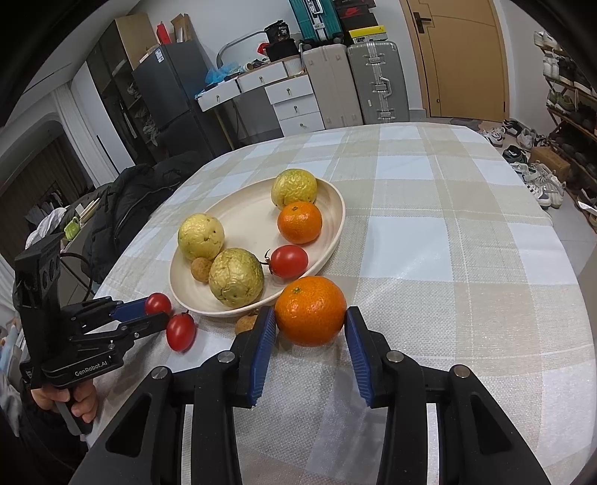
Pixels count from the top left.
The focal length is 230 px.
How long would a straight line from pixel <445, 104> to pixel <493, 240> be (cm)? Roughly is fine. 224 cm
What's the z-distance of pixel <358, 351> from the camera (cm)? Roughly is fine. 9 cm
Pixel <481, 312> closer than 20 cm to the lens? yep
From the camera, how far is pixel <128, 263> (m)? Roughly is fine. 0.34 m
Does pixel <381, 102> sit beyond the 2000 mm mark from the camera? nope
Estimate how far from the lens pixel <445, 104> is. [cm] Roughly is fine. 150 cm
